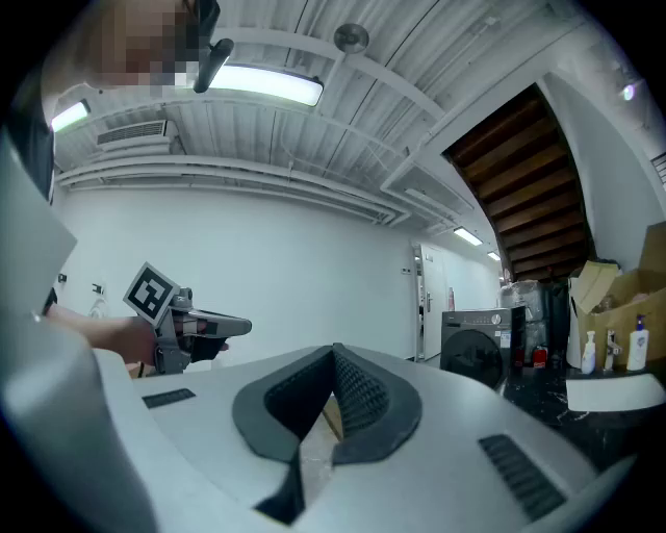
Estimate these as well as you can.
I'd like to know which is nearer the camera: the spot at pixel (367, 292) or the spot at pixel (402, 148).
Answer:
the spot at pixel (402, 148)
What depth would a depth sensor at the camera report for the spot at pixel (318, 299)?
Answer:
6.0ft
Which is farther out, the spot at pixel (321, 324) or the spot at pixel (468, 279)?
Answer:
the spot at pixel (468, 279)
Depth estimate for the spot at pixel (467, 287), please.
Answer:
10.4ft
